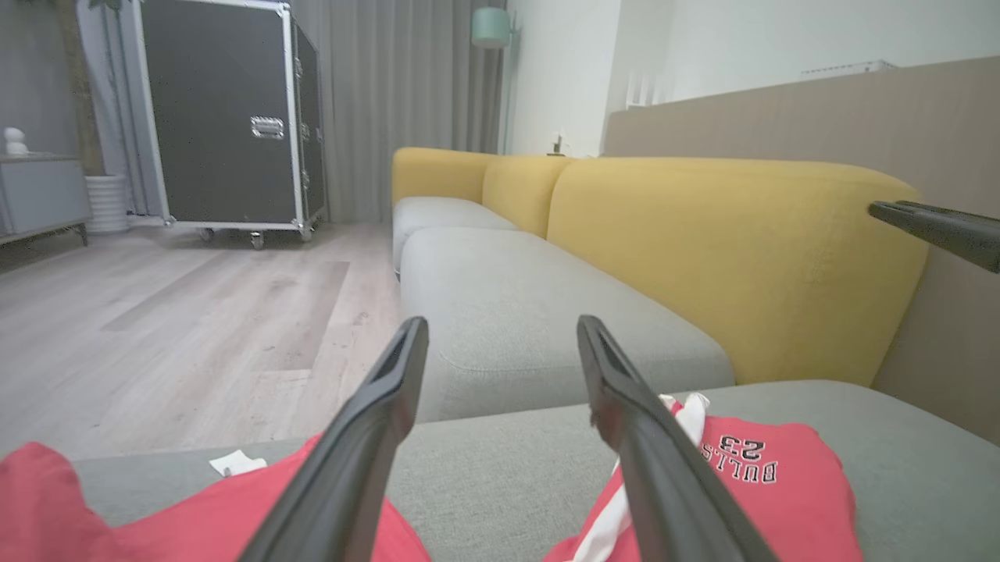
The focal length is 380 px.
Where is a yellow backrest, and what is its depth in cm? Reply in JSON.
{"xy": [744, 240], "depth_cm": 72.4}
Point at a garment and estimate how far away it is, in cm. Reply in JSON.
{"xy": [776, 465], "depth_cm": 30.9}
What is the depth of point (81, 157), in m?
2.13
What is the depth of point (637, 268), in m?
1.04
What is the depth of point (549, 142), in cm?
233.7
